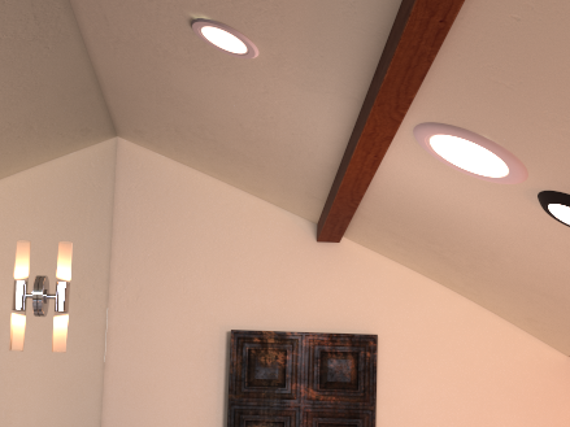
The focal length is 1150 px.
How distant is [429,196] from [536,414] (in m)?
1.52

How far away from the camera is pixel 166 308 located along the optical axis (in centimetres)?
514

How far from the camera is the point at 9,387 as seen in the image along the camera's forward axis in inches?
114

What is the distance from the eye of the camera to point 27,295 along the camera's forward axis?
123 inches

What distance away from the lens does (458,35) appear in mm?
2794

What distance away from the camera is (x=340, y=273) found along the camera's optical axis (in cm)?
521

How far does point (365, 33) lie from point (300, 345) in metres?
2.31

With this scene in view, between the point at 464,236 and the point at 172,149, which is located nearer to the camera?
the point at 464,236

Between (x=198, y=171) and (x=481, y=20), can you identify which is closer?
(x=481, y=20)

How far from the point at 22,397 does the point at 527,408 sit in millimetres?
2723

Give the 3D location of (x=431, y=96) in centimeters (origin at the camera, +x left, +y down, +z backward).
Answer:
(-39, -31, -322)

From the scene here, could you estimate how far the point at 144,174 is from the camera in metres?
5.29

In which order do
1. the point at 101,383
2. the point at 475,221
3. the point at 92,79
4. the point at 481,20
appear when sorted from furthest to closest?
the point at 101,383 → the point at 92,79 → the point at 475,221 → the point at 481,20

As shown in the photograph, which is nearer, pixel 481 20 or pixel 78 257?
pixel 481 20

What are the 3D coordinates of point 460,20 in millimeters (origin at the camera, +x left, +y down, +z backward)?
(-392, -434, -2715)

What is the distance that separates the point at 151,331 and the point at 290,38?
2179 mm

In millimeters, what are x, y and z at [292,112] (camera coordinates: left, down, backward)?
(-22, -333, -3886)

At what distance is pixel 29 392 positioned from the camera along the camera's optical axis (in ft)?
10.4

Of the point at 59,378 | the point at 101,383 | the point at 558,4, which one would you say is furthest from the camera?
the point at 101,383

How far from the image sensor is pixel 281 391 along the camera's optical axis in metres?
5.03

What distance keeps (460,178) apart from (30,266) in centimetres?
141

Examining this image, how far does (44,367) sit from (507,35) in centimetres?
167

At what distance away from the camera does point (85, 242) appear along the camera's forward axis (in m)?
4.28
